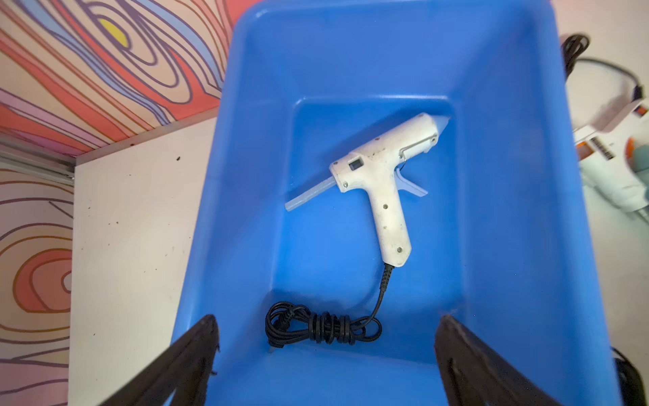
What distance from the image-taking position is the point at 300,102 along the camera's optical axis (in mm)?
351

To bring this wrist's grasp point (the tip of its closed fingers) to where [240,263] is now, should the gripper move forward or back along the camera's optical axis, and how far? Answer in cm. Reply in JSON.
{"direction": "forward", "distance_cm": 14.4}

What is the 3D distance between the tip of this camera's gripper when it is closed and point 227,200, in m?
0.165

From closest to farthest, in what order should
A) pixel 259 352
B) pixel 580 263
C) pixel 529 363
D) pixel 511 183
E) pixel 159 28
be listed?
pixel 580 263, pixel 529 363, pixel 511 183, pixel 259 352, pixel 159 28

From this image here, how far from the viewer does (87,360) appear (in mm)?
314

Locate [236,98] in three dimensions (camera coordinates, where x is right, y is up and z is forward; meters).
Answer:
(-0.092, 0.097, 0.233)

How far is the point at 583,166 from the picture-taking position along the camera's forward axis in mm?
280

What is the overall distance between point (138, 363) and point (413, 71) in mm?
516

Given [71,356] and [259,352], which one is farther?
[71,356]

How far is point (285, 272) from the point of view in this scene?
0.298 meters

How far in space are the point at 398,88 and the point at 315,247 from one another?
9.35 inches

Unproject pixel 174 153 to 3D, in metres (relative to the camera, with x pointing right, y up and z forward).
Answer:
(-0.248, 0.070, 0.370)

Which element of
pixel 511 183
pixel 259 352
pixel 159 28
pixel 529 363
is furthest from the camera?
pixel 159 28

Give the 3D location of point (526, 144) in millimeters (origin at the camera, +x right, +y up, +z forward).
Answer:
(180, 46, 203)

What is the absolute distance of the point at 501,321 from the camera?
0.706 feet

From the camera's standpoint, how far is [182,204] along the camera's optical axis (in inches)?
13.66

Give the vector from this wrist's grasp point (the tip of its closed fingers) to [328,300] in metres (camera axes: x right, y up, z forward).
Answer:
(0.003, -0.068, 0.188)

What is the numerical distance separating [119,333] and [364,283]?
348 mm

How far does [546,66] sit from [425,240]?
7.55 inches

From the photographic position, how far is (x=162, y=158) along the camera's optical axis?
14.57 inches

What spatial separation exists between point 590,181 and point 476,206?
0.155 meters

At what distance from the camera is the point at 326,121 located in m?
0.342

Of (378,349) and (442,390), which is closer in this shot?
(442,390)

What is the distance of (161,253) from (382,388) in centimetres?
33.4

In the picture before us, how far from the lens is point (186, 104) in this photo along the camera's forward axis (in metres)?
0.381

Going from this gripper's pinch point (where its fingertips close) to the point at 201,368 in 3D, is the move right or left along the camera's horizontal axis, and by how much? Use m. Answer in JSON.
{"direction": "left", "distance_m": 0.046}
